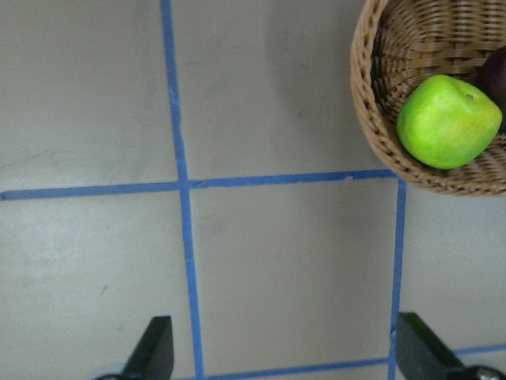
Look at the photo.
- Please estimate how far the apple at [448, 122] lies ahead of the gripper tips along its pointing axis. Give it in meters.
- 0.169 m
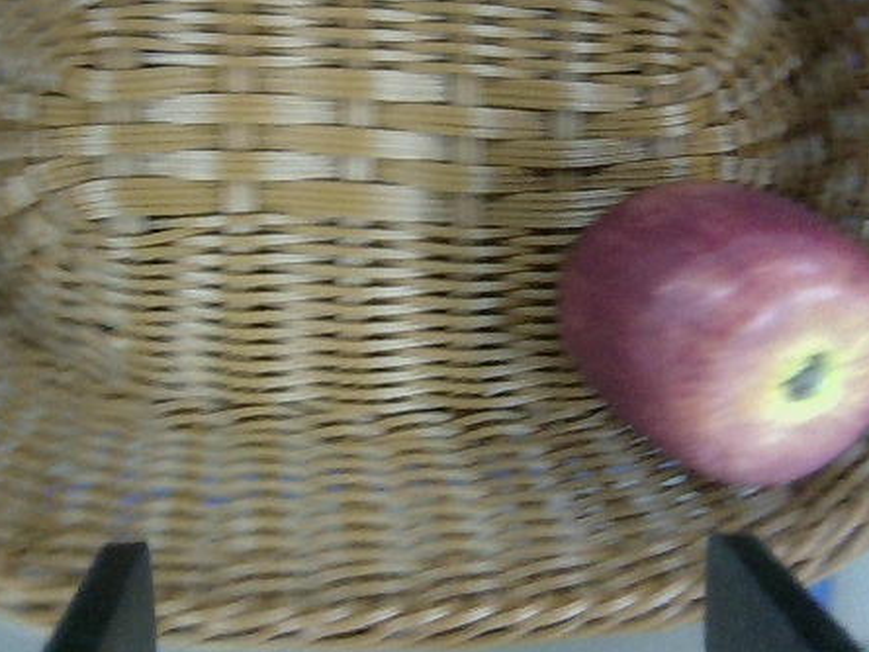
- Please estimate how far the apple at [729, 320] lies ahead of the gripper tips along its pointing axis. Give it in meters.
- 0.063 m
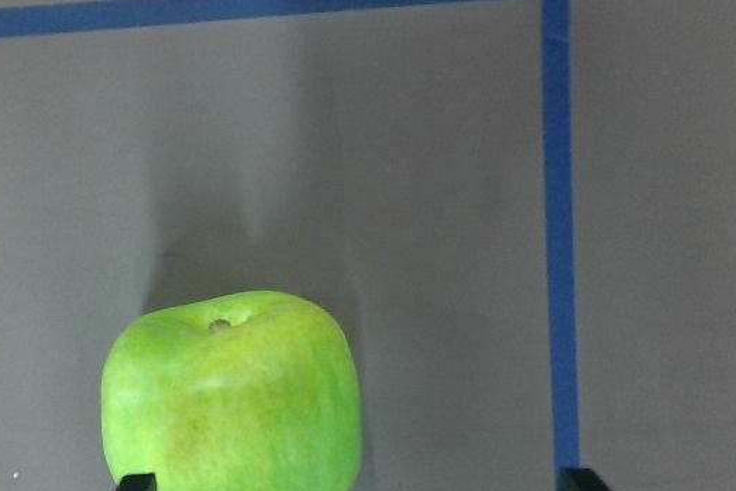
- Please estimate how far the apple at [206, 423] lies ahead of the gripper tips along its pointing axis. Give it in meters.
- 0.027 m
